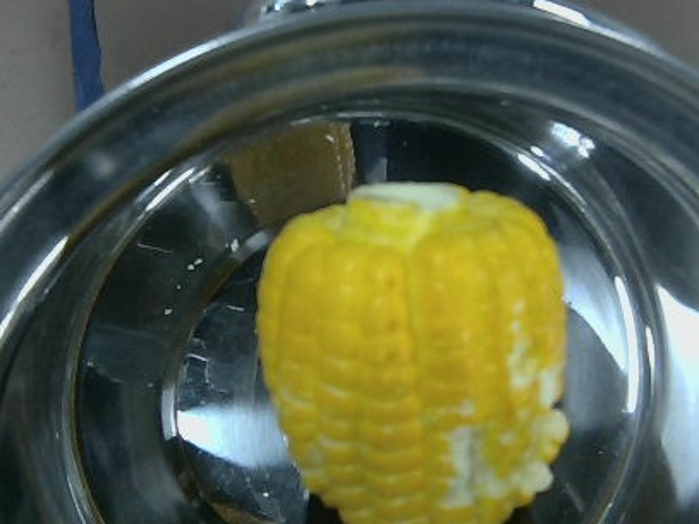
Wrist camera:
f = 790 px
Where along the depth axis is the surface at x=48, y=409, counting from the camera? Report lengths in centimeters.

22.5 centimeters.

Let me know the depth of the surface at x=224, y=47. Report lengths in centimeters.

14.3 centimeters.

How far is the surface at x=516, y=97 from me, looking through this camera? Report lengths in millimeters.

165 millimeters.

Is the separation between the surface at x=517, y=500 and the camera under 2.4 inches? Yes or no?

No.

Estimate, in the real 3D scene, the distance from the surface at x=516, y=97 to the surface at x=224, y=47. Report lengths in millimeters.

62 millimeters.

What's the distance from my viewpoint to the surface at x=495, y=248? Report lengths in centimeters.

12.7 centimeters.

